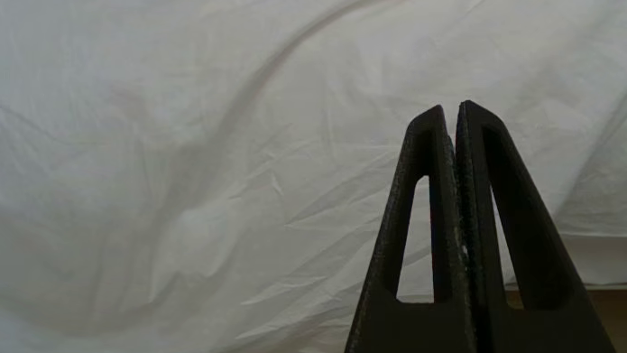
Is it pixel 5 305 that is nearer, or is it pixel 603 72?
pixel 603 72

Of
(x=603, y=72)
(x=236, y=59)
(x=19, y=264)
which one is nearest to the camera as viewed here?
(x=603, y=72)

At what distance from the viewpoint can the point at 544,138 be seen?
38.3cm

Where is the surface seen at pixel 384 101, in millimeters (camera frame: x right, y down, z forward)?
(50, -52, 401)

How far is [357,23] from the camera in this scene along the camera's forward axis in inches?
16.42

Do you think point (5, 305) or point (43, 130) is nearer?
point (43, 130)

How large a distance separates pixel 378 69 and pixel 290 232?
13.9 cm

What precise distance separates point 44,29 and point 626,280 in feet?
1.821

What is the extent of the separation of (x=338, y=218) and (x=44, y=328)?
0.315m

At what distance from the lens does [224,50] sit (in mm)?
442

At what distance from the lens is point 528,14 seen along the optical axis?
380 mm

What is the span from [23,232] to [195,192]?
153 millimetres

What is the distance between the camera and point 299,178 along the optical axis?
43.3cm

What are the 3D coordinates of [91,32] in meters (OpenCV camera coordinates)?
(-0.174, -0.115, 0.490)

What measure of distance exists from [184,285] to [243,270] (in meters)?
0.055

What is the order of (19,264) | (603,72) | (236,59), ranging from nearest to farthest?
(603,72)
(236,59)
(19,264)

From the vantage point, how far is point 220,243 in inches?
18.58

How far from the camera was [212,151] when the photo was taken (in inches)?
17.56

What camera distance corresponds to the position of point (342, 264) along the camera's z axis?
0.448 meters

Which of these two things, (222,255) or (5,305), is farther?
(5,305)

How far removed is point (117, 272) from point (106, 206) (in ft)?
0.206

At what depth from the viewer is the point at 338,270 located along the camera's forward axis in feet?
1.479

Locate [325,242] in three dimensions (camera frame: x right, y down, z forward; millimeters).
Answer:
(10, 49, 443)
